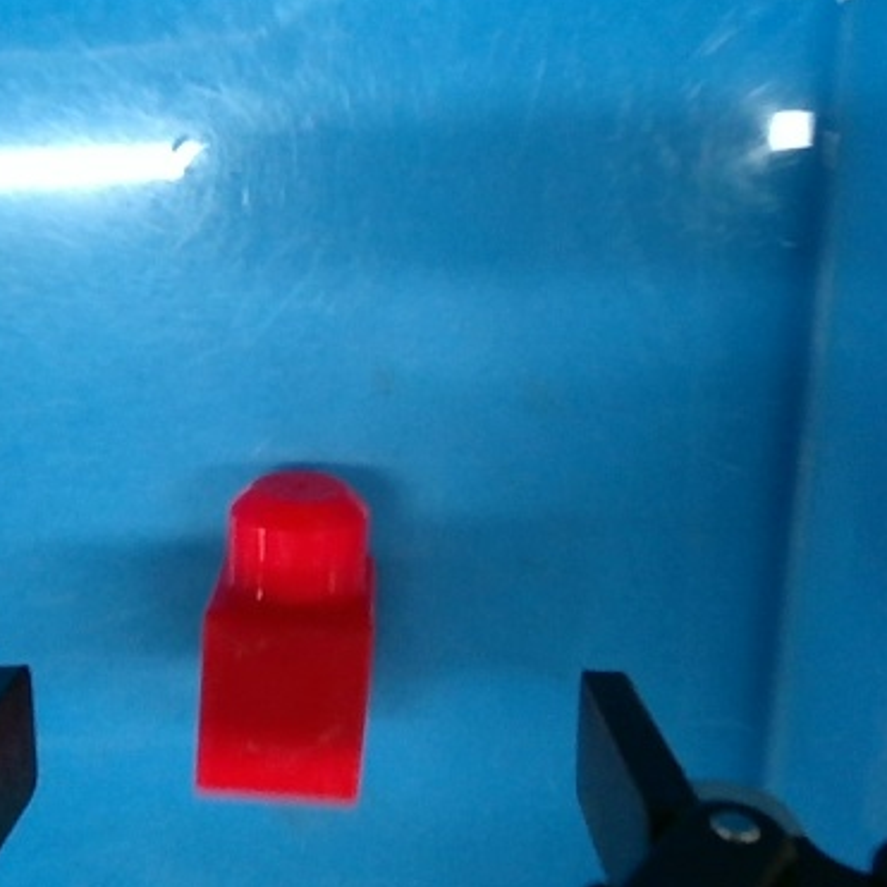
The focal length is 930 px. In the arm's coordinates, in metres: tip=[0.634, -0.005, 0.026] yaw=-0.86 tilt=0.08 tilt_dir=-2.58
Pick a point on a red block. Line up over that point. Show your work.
Red block: at (292, 634)
Spot straight below the gripper: (306, 718)
Gap right in the picture ~ -0.002 m
Gap up in the picture ~ 0.016 m
Picture right, in the arm's axes = (cos(yaw), sin(yaw)) = (cos(-0.86), sin(-0.86)) = (0.652, -0.758)
Picture up, in the arm's axes = (-sin(yaw), cos(yaw)) = (0.758, 0.652)
Move = gap right * picture right + gap up * picture up = -0.002 * (0.652, -0.758) + 0.016 * (0.758, 0.652) = (0.011, 0.012) m
New position = tip + move = (0.634, -0.005) + (0.011, 0.012) = (0.645, 0.007) m
Distance to move = sqrt(0.011**2 + 0.012**2) = 0.016 m
Lined up already (within 0.02 m)? 0.016 < 0.02, so yes
